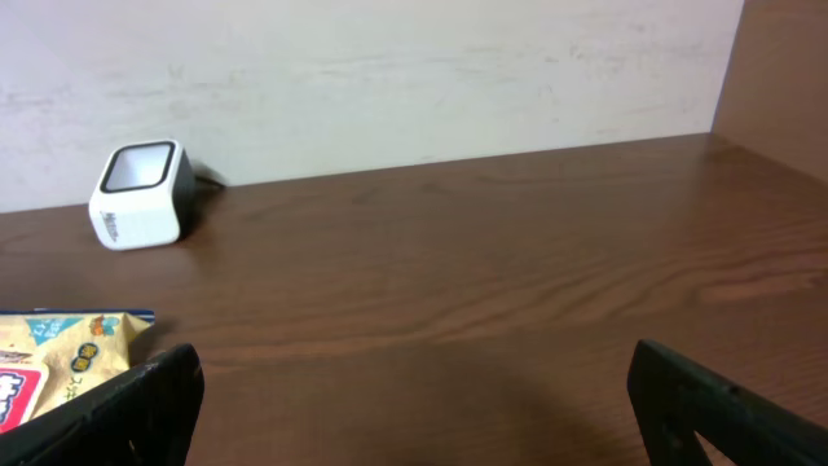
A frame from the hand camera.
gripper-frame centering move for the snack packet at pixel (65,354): left by 23.3 cm / down by 12.0 cm
